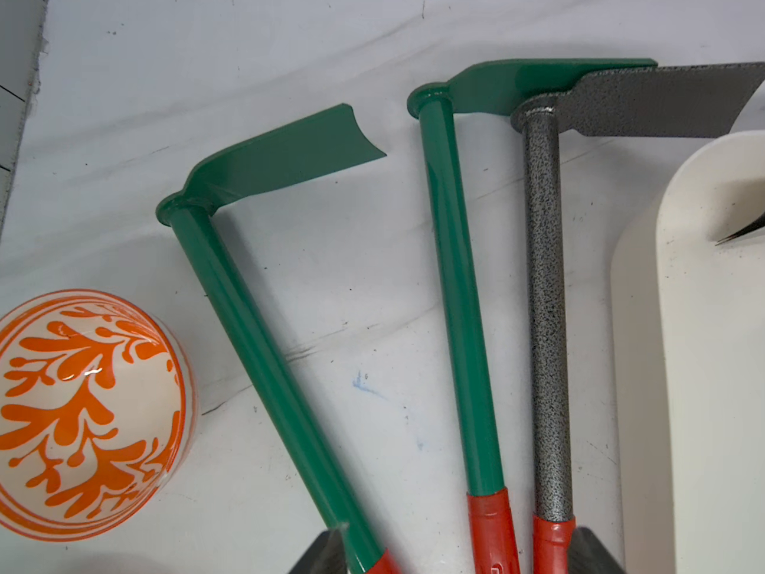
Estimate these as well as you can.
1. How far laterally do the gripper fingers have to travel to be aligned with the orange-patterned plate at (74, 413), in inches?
Left by 8 inches.
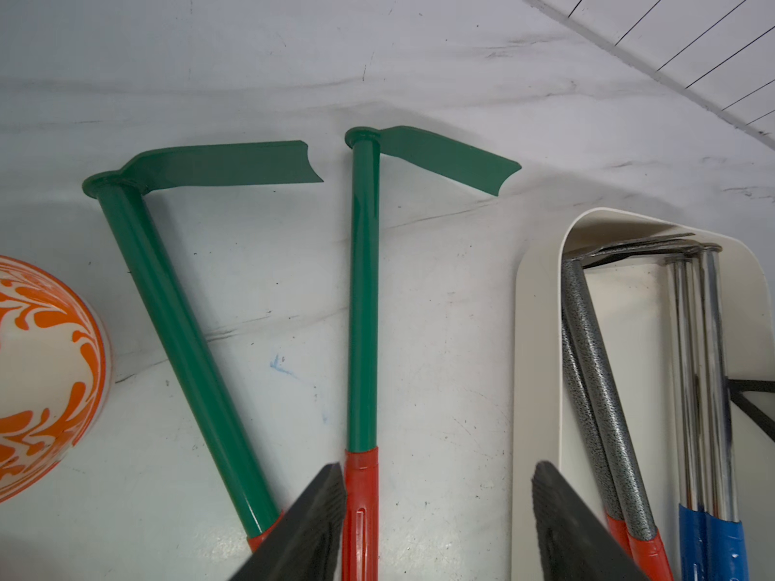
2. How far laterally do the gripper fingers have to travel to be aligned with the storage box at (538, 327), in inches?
Right by 4 inches.
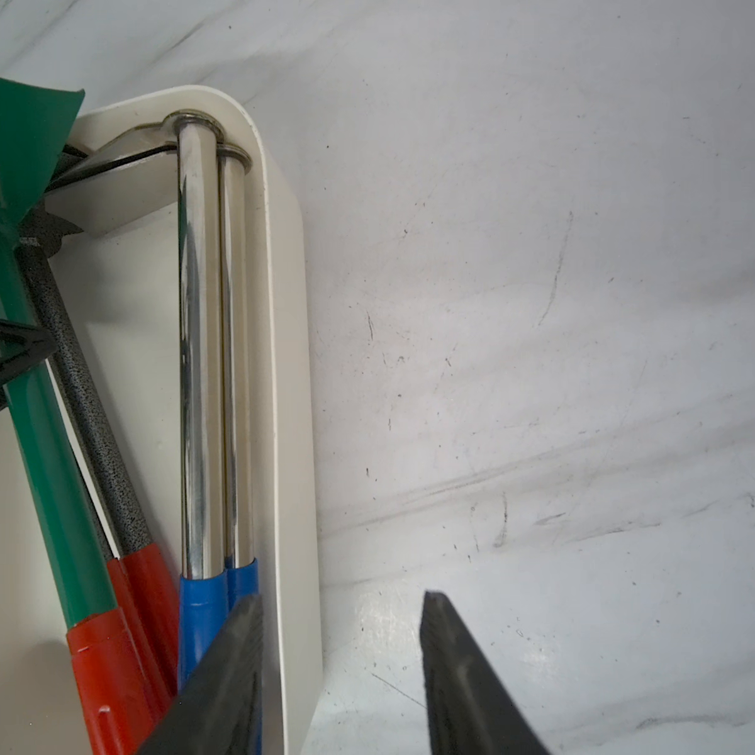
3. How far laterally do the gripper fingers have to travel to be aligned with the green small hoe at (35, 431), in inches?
Left by 6 inches.
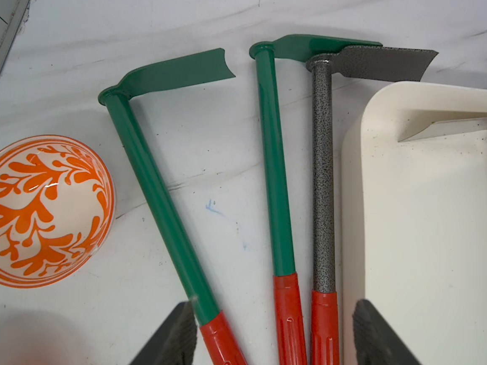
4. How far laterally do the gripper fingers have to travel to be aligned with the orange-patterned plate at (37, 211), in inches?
Left by 8 inches.
